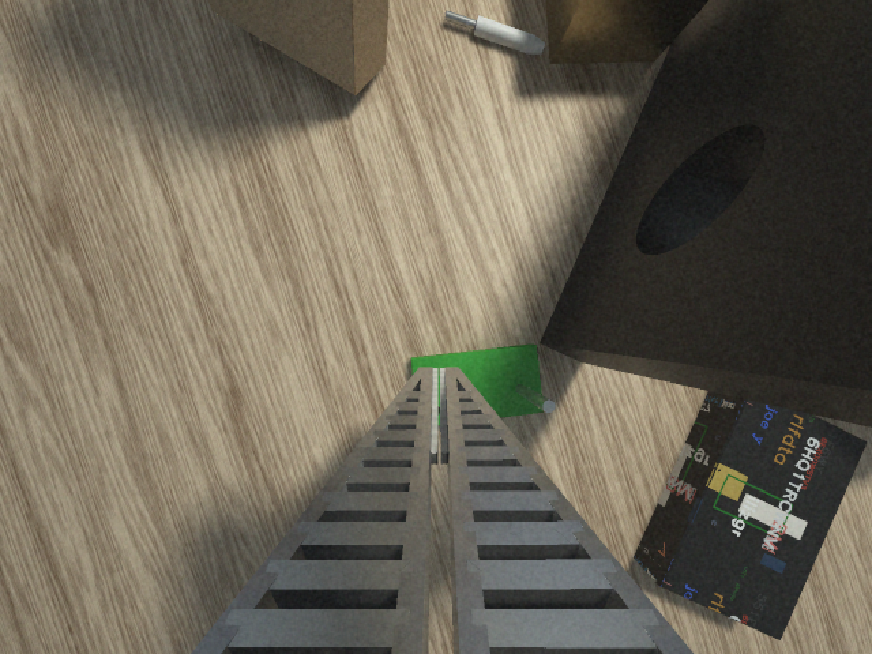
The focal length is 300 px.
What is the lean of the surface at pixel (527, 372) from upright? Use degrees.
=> around 90°
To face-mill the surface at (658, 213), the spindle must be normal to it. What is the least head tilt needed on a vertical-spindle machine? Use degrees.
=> around 12°
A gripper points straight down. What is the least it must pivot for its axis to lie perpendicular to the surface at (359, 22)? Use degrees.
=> around 90°
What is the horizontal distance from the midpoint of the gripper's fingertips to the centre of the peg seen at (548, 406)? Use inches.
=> around 2.1 inches
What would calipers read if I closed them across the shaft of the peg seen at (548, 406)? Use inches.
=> around 0.2 inches
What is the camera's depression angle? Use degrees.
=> around 87°
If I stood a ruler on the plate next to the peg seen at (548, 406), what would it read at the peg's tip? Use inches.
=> around 1.4 inches
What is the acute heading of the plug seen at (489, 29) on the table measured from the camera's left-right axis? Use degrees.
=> around 16°
